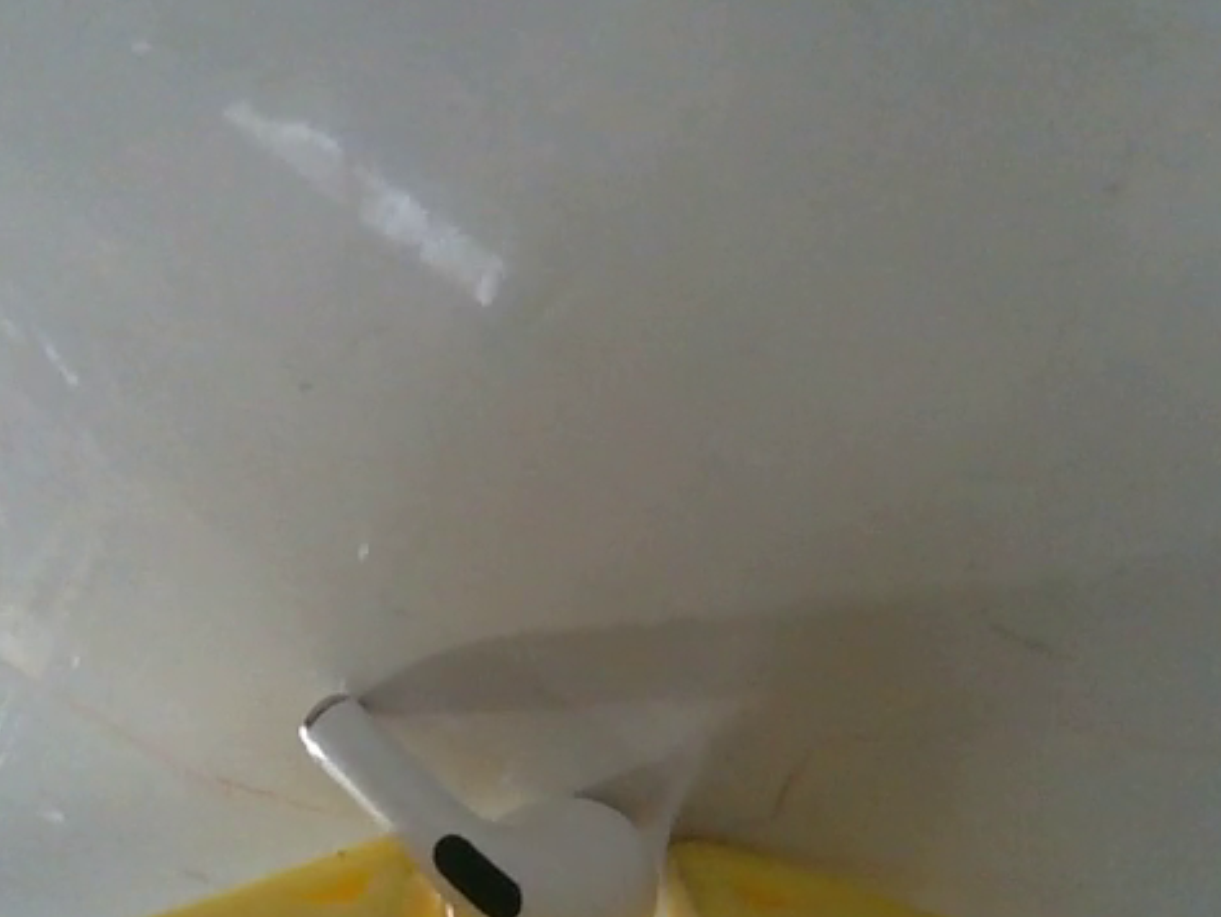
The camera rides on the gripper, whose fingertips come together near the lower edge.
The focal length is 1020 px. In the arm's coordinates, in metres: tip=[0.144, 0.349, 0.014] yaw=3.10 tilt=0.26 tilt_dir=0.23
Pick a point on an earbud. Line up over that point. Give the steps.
Earbud: pixel (547, 884)
Spot straight below the gripper: (553, 884)
Error right in the image: about 0.001 m
Error up in the image: about 0.009 m
Image right, in the arm's axes = (cos(yaw), sin(yaw)) = (cos(3.10), sin(3.10)) = (-0.999, 0.042)
Image up, in the arm's axes = (-sin(yaw), cos(yaw)) = (-0.042, -0.999)
Move = error right * image right + error up * image up = 0.001 * (-0.999, 0.042) + 0.009 * (-0.042, -0.999) = (-0.001, -0.009) m
New position = tip + move = (0.144, 0.349) + (-0.001, -0.009) = (0.143, 0.340) m
Length of the move = sqrt((-0.001)^2 + (-0.009)^2) = 0.009 m
Lined up before moving (within 0.02 m)? 0.009 < 0.02, so yes
